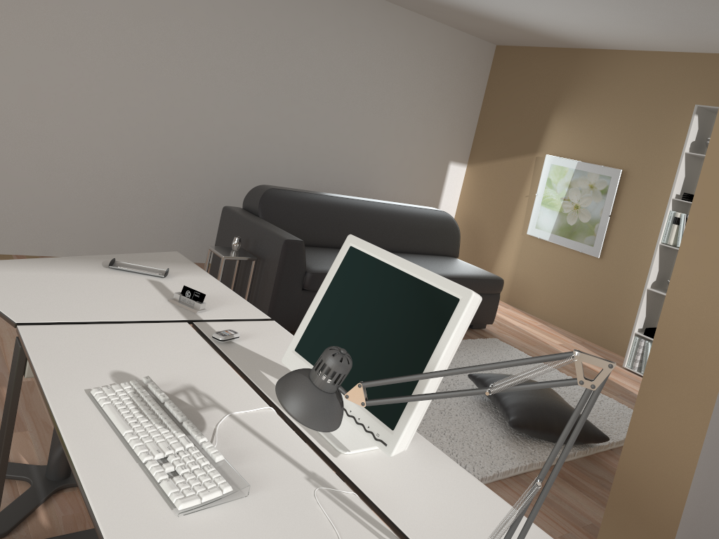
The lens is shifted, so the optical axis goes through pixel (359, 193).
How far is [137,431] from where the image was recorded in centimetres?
126

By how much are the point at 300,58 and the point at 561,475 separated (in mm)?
3811

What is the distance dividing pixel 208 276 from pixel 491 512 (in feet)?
5.02

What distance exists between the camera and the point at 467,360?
422cm

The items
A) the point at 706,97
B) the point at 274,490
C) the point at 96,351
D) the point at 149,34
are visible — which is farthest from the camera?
the point at 706,97

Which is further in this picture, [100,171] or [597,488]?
[100,171]

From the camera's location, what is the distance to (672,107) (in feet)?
17.1

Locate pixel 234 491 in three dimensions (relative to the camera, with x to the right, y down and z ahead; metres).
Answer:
(-0.23, 0.55, 1.13)

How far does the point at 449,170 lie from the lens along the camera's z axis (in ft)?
22.3

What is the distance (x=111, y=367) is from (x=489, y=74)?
594 cm

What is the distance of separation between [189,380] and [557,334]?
4631 millimetres

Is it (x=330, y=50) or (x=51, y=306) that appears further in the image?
(x=330, y=50)

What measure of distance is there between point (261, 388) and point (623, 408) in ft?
10.4

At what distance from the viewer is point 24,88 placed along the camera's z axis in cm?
420

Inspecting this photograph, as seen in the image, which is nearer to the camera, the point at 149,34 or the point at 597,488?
the point at 597,488

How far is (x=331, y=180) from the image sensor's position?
5880 millimetres

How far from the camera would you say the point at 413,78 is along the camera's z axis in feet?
20.4

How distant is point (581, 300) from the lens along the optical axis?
5668 mm

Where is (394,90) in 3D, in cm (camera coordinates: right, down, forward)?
(34, -101, 609)

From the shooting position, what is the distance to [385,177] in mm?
6269

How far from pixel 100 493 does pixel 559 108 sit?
5716 millimetres

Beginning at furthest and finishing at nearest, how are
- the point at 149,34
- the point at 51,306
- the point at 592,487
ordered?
1. the point at 149,34
2. the point at 592,487
3. the point at 51,306

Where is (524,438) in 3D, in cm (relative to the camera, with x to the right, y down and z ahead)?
(85, 127, 320)
